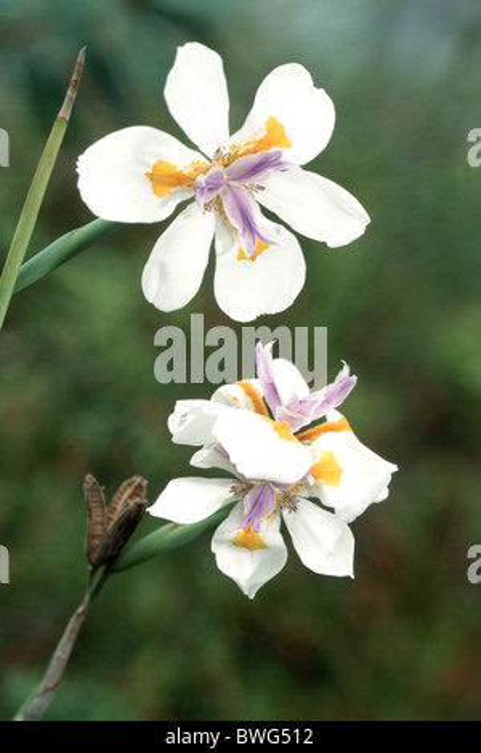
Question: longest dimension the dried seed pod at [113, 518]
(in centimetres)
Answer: 2.9 centimetres

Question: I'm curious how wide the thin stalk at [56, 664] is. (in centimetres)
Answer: 0.5 centimetres

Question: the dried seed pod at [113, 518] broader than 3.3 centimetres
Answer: no

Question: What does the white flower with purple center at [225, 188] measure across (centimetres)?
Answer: 7.8 centimetres

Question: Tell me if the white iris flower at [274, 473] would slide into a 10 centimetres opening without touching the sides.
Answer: yes

